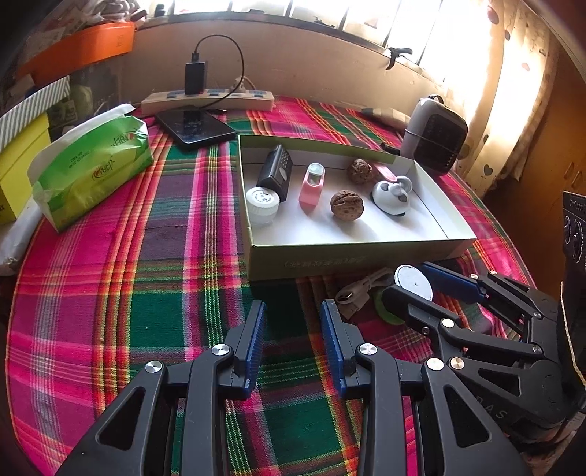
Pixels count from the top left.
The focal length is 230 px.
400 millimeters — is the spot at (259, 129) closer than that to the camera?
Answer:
yes
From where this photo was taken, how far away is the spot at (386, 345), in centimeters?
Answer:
13.7 centimeters
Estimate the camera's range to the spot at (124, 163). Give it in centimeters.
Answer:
15.9 centimeters
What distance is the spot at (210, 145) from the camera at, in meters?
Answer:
0.244 meters
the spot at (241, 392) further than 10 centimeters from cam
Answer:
no
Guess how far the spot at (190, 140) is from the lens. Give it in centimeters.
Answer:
22.7 centimeters
